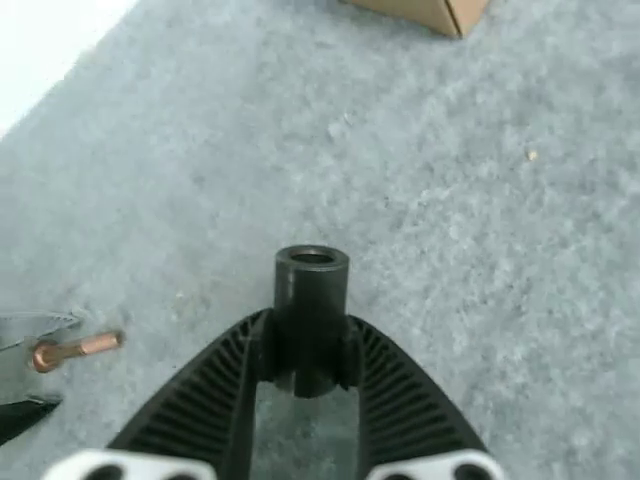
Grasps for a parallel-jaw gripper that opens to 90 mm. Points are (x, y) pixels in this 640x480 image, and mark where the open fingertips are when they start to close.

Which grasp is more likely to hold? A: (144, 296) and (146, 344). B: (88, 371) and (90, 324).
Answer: B

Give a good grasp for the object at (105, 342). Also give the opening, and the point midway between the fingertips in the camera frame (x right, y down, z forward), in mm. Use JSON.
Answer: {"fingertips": [[84, 375], [85, 324]], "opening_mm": 33, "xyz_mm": [-152, 67, 280]}

